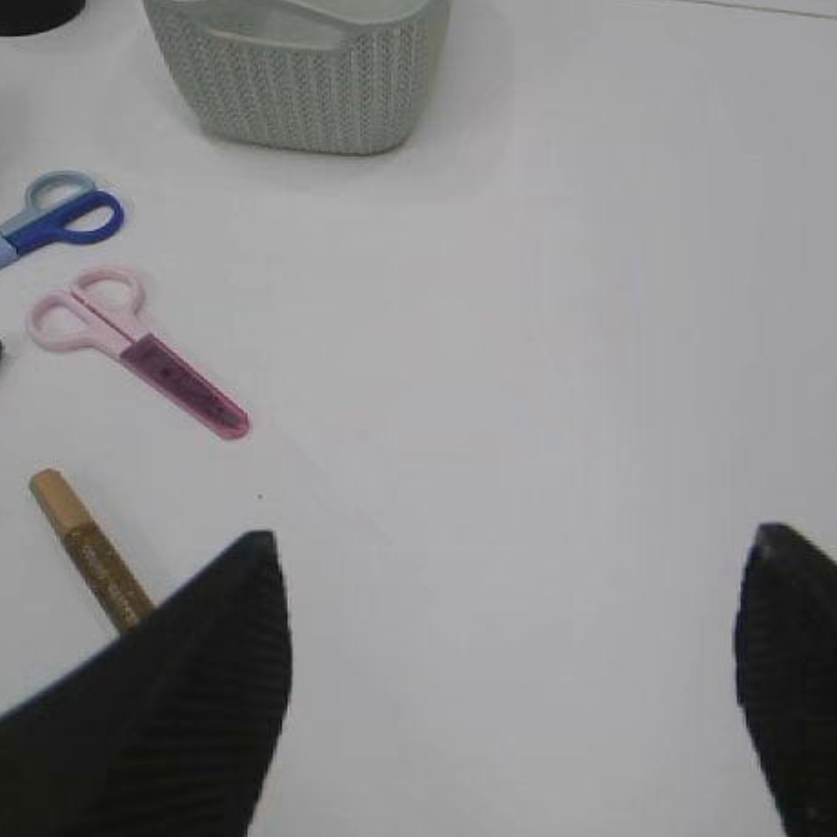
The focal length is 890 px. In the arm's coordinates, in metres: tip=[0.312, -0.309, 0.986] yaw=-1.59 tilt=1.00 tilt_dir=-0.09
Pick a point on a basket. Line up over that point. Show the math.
Basket: at (290, 55)
Where the gripper would land: (430, 795)
Gap right in the image ≈ -0.082 m
Gap up in the image ≈ 0.324 m
Image right, in the arm's axes = (cos(yaw), sin(yaw)) = (cos(-1.59), sin(-1.59)) = (-0.019, -1.000)
Image up, in the arm's axes = (-sin(yaw), cos(yaw)) = (1.000, -0.019)
Move = gap right × image right + gap up × image up = -0.082 × (-0.019, -1.000) + 0.324 × (1.000, -0.019) = (0.326, 0.076) m
Goal = tip + move = (0.312, -0.309) + (0.326, 0.076) = (0.638, -0.233) m
Distance to move = √(0.326² + 0.076²) = 0.335 m
Lined up before moving (within 0.02 m)? 0.335 ≥ 0.02, so no
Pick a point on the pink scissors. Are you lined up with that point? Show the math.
Pink scissors: at (117, 332)
Where the gripper would land: (430, 795)
Gap right in the image ≈ -0.150 m
Gap up in the image ≈ 0.196 m
Image right, in the arm's axes = (cos(yaw), sin(yaw)) = (cos(-1.59), sin(-1.59)) = (-0.019, -1.000)
Image up, in the arm's axes = (-sin(yaw), cos(yaw)) = (1.000, -0.019)
Move = gap right × image right + gap up × image up = -0.150 × (-0.019, -1.000) + 0.196 × (1.000, -0.019) = (0.199, 0.146) m
Goal = tip + move = (0.312, -0.309) + (0.199, 0.146) = (0.511, -0.163) m
Distance to move = √(0.199² + 0.146²) = 0.247 m
Lined up (within 0.02 m)? 0.247 ≥ 0.02, so no
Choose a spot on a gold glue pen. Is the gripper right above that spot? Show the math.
Gold glue pen: at (124, 601)
Where the gripper would land: (430, 795)
Gap right in the image ≈ -0.113 m
Gap up in the image ≈ 0.064 m
Image right, in the arm's axes = (cos(yaw), sin(yaw)) = (cos(-1.59), sin(-1.59)) = (-0.019, -1.000)
Image up, in the arm's axes = (-sin(yaw), cos(yaw)) = (1.000, -0.019)
Move = gap right × image right + gap up × image up = -0.113 × (-0.019, -1.000) + 0.064 × (1.000, -0.019) = (0.066, 0.112) m
Goal = tip + move = (0.312, -0.309) + (0.066, 0.112) = (0.378, -0.197) m
Distance to move = √(0.066² + 0.112²) = 0.130 m
Lined up (within 0.02 m)? 0.130 ≥ 0.02, so no
